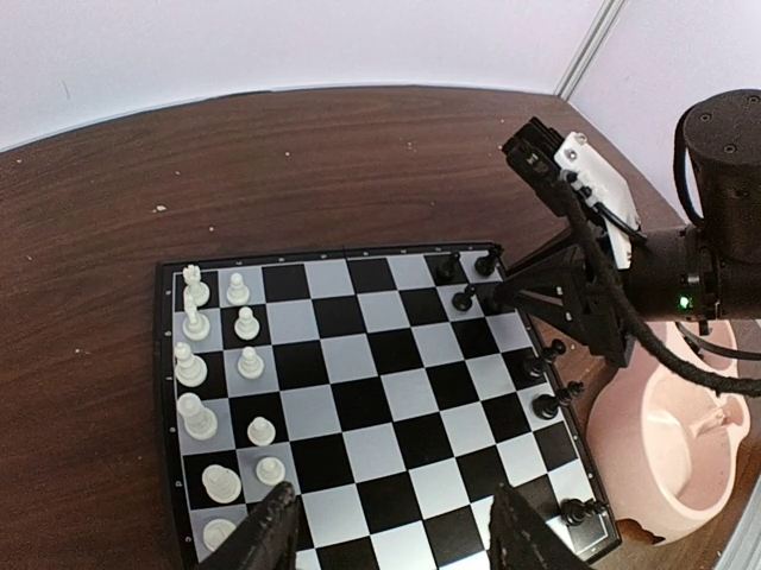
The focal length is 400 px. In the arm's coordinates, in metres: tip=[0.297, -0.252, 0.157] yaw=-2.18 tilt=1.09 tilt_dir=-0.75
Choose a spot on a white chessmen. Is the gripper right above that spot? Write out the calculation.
White chessmen: pixel (199, 418)
Going straight down, the gripper lands at: (336, 528)
Error right in the picture ~ -0.081 m
Error up in the picture ~ 0.048 m
Picture right, in the arm's axes = (cos(yaw), sin(yaw)) = (cos(-2.18), sin(-2.18)) = (-0.572, -0.820)
Picture up, in the arm's axes = (-sin(yaw), cos(yaw)) = (0.820, -0.572)
Move = error right * picture right + error up * picture up = -0.081 * (-0.572, -0.820) + 0.048 * (0.820, -0.572) = (0.086, 0.039) m
New position = tip + move = (0.297, -0.252) + (0.086, 0.039) = (0.383, -0.213) m
Distance to move = sqrt(0.086**2 + 0.039**2) = 0.094 m
Lined up (within 0.02 m)? 0.094 >= 0.02, so no
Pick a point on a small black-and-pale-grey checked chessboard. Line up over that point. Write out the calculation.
Small black-and-pale-grey checked chessboard: pixel (395, 394)
Going straight down, the gripper lands at: (336, 528)
Error right in the picture ~ 0.032 m
Error up in the picture ~ 0.086 m
Picture right, in the arm's axes = (cos(yaw), sin(yaw)) = (cos(-2.18), sin(-2.18)) = (-0.572, -0.820)
Picture up, in the arm's axes = (-sin(yaw), cos(yaw)) = (0.820, -0.572)
Move = error right * picture right + error up * picture up = 0.032 * (-0.572, -0.820) + 0.086 * (0.820, -0.572) = (0.052, -0.075) m
New position = tip + move = (0.297, -0.252) + (0.052, -0.075) = (0.349, -0.327) m
Distance to move = sqrt(0.052**2 + (-0.075)**2) = 0.091 m
Lined up already (within 0.02 m)? 0.091 >= 0.02, so no
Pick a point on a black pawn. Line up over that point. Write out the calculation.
Black pawn: pixel (484, 264)
Going straight down, the gripper lands at: (336, 528)
Error right in the picture ~ 0.106 m
Error up in the picture ~ 0.203 m
Picture right, in the arm's axes = (cos(yaw), sin(yaw)) = (cos(-2.18), sin(-2.18)) = (-0.572, -0.820)
Picture up, in the arm's axes = (-sin(yaw), cos(yaw)) = (0.820, -0.572)
Move = error right * picture right + error up * picture up = 0.106 * (-0.572, -0.820) + 0.203 * (0.820, -0.572) = (0.106, -0.203) m
New position = tip + move = (0.297, -0.252) + (0.106, -0.203) = (0.403, -0.455) m
Distance to move = sqrt(0.106**2 + (-0.203)**2) = 0.229 m
Lined up already (within 0.02 m)? 0.229 >= 0.02, so no
